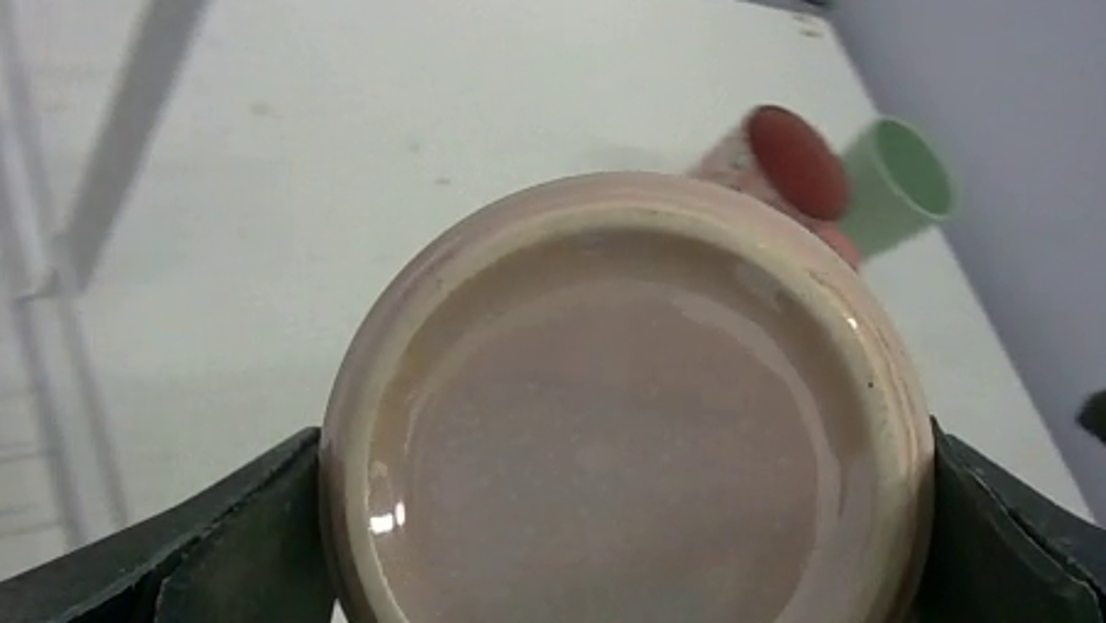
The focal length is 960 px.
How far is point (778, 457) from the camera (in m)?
0.128
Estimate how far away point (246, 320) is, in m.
0.460
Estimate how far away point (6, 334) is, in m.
0.395
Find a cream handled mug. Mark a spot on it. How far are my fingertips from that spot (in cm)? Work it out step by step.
Where the fingertips would meet: at (624, 477), depth ≈ 14.8 cm
Cream handled mug: at (626, 464), depth ≈ 12.7 cm
Forward = object depth - fingertip depth = 12.7 - 14.8 = -2.1 cm
Right of the fingertips ≈ 0.1 cm
Down from the fingertips ≈ -0.5 cm
Distance = sqrt(forward^2 + right^2 + down^2) = sqrt((-2.1)^2 + 0.1^2 + (-0.5)^2) = 2.2 cm
